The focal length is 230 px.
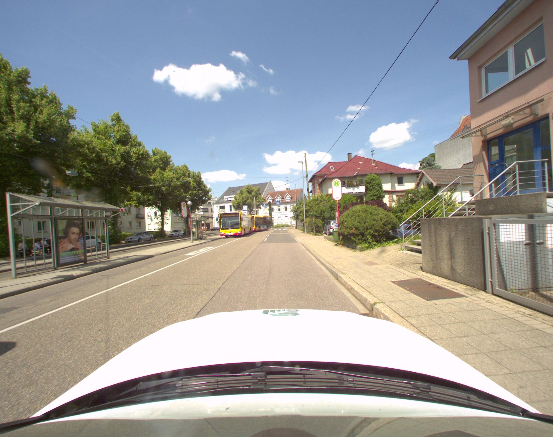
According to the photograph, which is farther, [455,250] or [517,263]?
[455,250]

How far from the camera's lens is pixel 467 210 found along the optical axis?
6.29 m

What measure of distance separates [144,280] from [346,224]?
8162 mm

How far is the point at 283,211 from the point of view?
78.3 meters

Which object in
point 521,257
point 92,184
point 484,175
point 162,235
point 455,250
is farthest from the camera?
point 162,235

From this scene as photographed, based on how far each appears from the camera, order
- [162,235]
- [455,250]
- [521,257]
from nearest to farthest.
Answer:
[521,257], [455,250], [162,235]

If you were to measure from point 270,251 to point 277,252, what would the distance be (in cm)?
56

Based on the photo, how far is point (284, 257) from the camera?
1002 centimetres

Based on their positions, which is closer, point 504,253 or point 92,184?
point 504,253

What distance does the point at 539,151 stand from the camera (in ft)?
22.2

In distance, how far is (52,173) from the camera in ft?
61.0

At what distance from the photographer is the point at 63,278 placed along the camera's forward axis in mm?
7288

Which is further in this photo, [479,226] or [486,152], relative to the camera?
[486,152]

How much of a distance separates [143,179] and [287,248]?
22737 millimetres

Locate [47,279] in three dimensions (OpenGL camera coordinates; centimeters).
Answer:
(-709, -187, -700)

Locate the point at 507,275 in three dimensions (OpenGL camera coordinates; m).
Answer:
(3.60, -0.87, -3.48)

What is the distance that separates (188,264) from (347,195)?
2278 cm

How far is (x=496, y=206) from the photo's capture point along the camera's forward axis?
16.1ft

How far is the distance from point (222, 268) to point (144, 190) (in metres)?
34.0

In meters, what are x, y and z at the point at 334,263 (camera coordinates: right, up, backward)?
(1.92, -1.48, -7.50)

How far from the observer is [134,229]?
46884 mm

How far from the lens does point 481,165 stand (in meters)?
8.42

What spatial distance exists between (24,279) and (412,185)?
37.3 m
